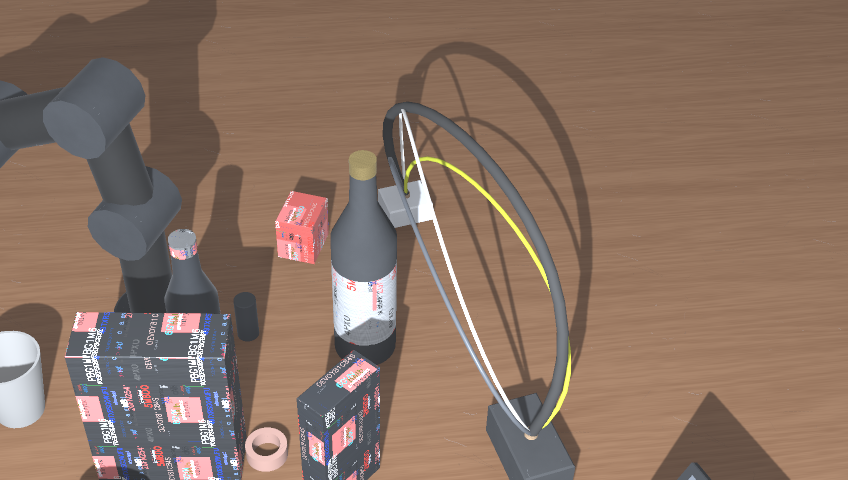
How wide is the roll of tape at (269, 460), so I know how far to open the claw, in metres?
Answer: 0.04
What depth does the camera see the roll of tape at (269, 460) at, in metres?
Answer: 1.36
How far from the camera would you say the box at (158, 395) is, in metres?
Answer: 1.26
